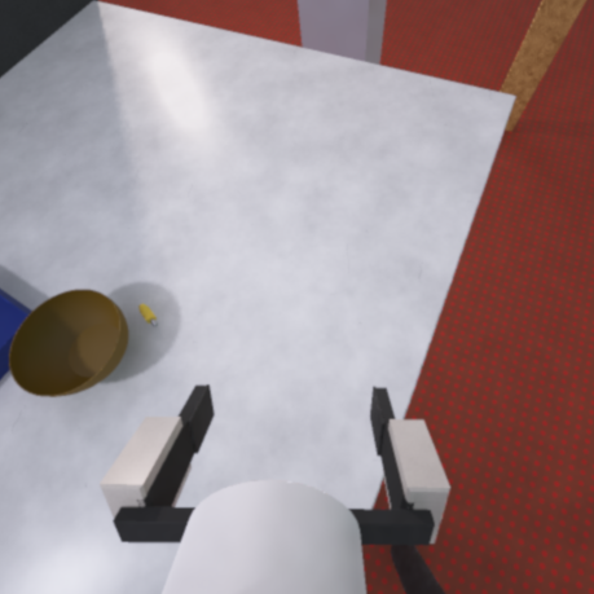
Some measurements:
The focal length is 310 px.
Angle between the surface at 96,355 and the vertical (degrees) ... 90
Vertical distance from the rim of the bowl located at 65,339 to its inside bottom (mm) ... 48
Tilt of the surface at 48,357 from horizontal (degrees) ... 50
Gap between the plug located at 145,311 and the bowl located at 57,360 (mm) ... 20
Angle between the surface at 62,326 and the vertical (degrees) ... 39
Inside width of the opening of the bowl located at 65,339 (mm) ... 122
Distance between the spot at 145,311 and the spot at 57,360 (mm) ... 117
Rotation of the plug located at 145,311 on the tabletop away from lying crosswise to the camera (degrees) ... 50
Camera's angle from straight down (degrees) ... 25
